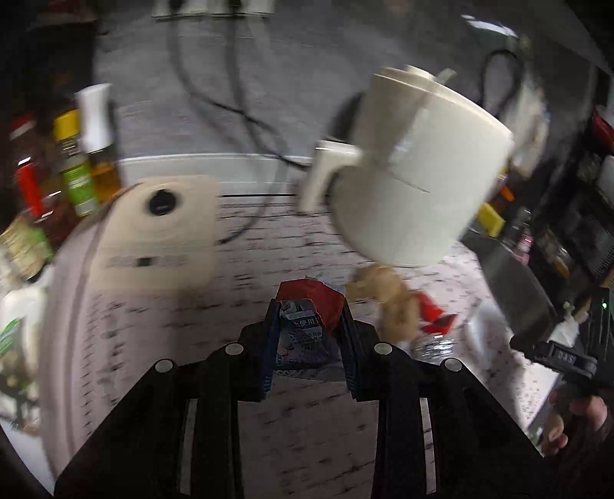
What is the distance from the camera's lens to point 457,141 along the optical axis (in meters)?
0.189

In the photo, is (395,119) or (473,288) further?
(473,288)

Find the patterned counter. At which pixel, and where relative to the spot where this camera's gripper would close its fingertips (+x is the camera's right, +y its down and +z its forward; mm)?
[192, 326], offset (-117, 48, 82)

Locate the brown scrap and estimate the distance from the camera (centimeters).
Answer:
[395,303], 26.6 centimeters

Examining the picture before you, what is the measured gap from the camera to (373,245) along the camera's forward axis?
30.6 cm

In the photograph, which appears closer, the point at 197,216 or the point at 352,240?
the point at 197,216

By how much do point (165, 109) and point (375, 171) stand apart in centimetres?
33.7

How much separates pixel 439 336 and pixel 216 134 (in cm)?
43.6

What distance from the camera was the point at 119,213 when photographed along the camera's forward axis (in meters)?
0.257

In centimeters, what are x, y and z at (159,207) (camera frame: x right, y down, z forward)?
(-20.2, -5.2, 27.6)

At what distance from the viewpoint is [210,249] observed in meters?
0.254

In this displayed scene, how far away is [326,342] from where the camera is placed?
10.4 cm

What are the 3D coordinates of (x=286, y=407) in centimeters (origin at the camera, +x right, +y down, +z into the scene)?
(-1.8, 14.6, 17.7)

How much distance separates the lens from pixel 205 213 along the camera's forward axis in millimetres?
294

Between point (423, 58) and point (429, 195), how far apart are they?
0.314 meters

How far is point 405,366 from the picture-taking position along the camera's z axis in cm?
6.4

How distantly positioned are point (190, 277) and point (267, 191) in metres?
0.232

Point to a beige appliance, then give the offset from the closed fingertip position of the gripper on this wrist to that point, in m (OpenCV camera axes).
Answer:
(161, 234), offset (-0.177, -0.048, 0.120)

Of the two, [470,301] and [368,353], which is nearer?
[368,353]

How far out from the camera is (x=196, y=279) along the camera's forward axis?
0.733 feet
